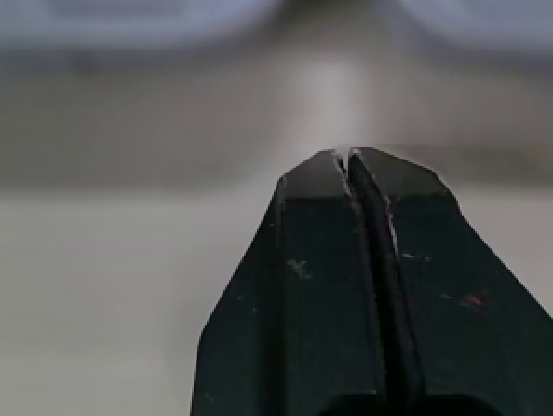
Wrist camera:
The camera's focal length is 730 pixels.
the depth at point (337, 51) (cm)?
10.1 centimeters
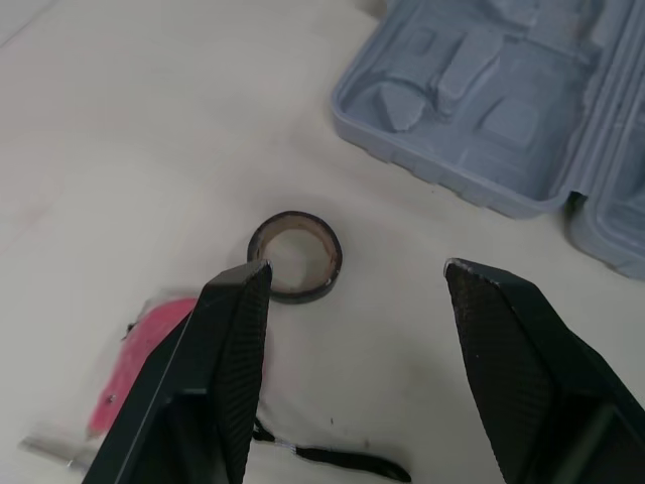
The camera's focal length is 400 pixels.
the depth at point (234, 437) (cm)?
6.9 centimeters
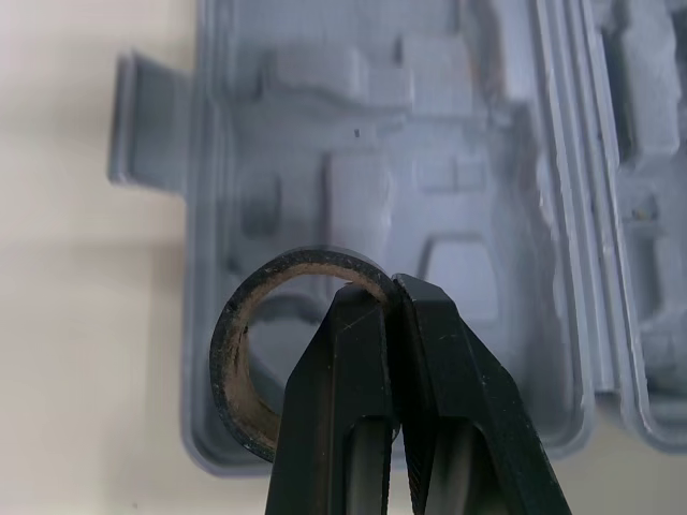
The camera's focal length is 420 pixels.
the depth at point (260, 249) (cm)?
13.7 centimeters
